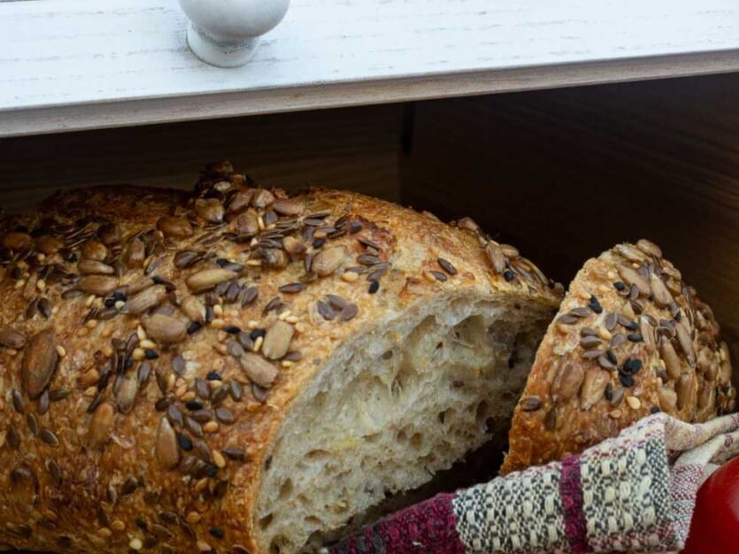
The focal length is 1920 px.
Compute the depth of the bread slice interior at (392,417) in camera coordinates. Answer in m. It's roughly 0.492 metres from the lens.
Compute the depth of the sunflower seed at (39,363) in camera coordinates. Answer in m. It's roughly 0.490 metres from the lens.
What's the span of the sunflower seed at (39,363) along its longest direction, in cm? 1.8 centimetres, roughly.
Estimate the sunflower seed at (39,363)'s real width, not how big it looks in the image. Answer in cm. Best guess: 0.9 centimetres.
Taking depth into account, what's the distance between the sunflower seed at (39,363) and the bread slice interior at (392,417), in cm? It comes to 9.1 centimetres.
